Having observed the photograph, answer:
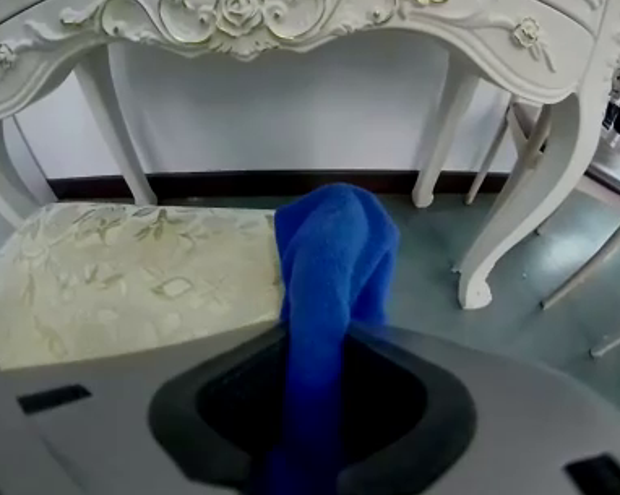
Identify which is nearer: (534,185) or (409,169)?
(534,185)

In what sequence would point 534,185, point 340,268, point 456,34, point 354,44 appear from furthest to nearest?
point 354,44 > point 534,185 > point 456,34 > point 340,268

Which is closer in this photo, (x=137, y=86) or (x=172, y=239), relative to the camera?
(x=172, y=239)

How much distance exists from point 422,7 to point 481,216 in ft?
2.726

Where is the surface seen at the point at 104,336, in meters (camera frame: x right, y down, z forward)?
(-0.110, 0.053, 0.111)

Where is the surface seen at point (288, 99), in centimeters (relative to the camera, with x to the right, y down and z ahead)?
(-6.0, -37.9, 55.5)

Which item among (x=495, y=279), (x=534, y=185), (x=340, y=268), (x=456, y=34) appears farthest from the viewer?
(x=495, y=279)

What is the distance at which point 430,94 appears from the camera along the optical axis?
547 millimetres

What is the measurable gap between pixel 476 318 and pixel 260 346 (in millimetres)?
667

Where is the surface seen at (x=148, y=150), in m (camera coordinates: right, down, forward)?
(-0.507, -0.281, 0.639)

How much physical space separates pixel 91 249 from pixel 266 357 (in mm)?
155

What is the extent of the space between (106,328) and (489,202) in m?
1.075

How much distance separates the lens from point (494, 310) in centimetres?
56.8

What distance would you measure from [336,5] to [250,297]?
20.9 cm

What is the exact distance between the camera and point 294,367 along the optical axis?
0.321ft

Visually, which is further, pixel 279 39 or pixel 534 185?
pixel 534 185

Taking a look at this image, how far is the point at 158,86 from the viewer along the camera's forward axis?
49.2 centimetres

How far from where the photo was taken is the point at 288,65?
48.4 centimetres

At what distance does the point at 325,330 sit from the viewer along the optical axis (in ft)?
0.329

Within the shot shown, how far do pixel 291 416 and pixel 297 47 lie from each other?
0.774 ft

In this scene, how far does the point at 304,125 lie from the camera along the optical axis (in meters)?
0.618

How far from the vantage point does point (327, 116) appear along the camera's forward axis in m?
0.598

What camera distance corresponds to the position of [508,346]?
0.513m
